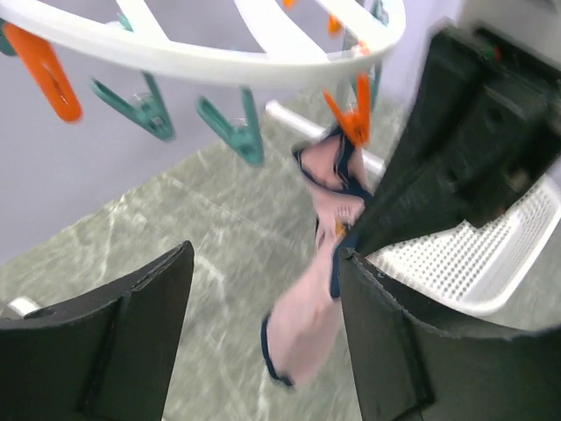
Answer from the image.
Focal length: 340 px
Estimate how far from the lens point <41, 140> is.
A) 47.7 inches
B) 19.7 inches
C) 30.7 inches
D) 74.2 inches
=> B
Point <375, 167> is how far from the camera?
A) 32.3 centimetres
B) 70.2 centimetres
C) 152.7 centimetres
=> B
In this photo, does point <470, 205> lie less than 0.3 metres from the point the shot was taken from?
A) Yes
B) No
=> A
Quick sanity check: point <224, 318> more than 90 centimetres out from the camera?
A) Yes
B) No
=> B
